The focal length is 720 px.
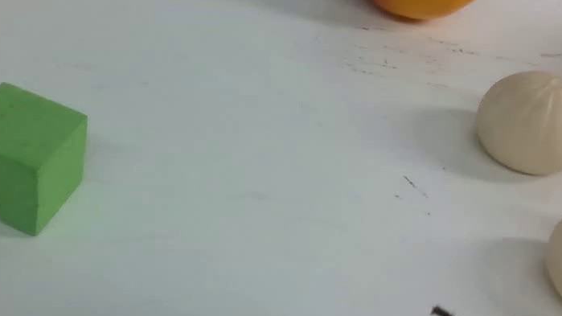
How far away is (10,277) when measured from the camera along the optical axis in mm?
230

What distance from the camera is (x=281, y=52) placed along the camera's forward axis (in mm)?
374

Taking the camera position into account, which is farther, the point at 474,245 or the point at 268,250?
the point at 474,245

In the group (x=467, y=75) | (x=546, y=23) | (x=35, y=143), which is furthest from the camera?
(x=546, y=23)

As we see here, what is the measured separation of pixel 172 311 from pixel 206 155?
82 millimetres

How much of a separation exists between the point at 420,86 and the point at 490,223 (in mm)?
94

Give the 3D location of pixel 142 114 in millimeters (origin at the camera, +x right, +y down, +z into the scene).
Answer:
(-60, -19, 310)

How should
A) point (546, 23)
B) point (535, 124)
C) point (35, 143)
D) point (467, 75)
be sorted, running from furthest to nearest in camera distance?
1. point (546, 23)
2. point (467, 75)
3. point (535, 124)
4. point (35, 143)

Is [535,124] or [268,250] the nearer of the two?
[268,250]

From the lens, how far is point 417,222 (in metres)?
0.30

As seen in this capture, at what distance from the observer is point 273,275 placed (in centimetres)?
26.2

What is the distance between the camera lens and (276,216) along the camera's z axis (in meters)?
0.28

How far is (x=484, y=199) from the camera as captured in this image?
1.079ft

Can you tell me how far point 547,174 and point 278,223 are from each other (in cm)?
13.8

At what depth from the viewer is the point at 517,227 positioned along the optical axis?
12.59 inches

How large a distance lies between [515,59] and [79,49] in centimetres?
24.5

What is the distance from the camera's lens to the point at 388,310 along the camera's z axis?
26.5 cm

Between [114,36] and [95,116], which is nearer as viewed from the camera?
[95,116]

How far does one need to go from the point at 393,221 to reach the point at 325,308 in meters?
0.06

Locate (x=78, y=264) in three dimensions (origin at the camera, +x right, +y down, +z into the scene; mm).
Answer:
(-69, 37, 242)

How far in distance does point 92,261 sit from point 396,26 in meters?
0.25

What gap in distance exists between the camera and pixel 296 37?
0.39 meters

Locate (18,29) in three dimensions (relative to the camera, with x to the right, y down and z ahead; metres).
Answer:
(-0.122, -0.060, 0.332)
